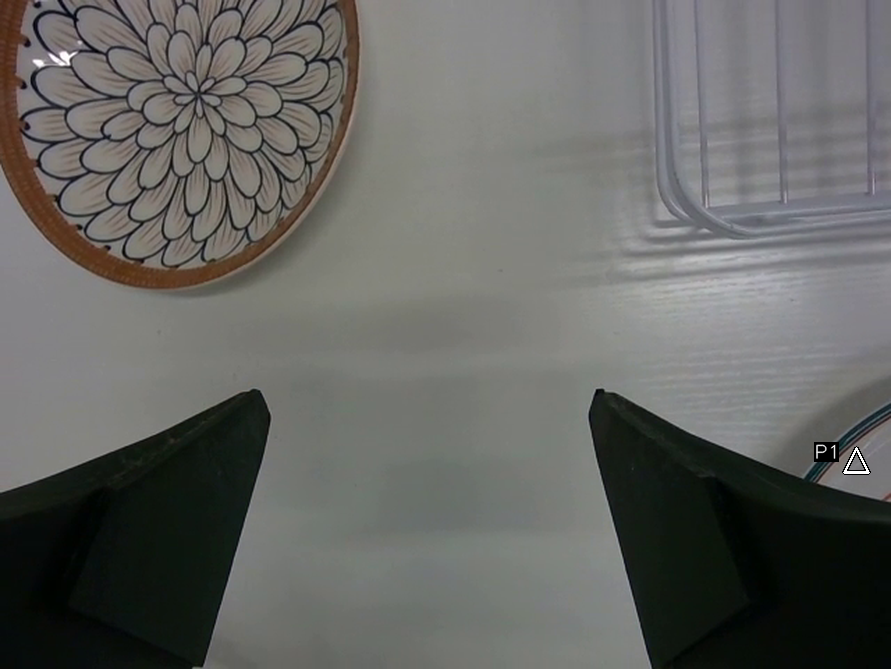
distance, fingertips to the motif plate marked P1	8 in
